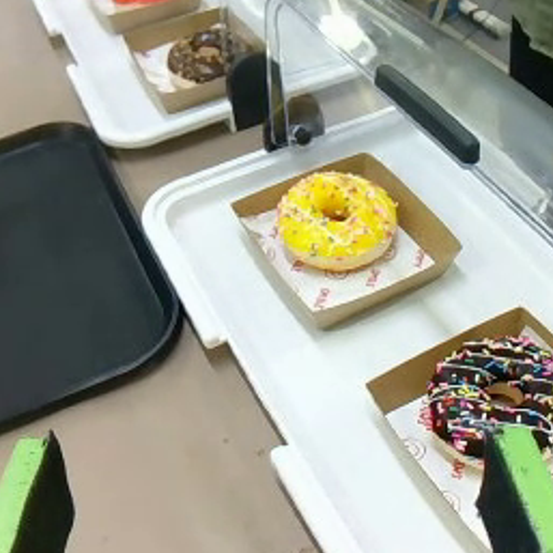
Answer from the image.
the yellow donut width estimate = 92 mm
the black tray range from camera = 609 mm
